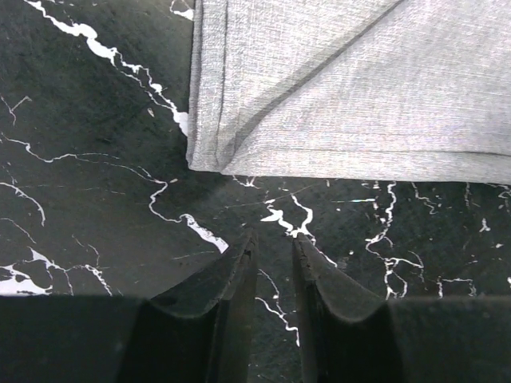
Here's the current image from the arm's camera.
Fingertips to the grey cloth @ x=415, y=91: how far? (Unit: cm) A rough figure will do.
about 12 cm
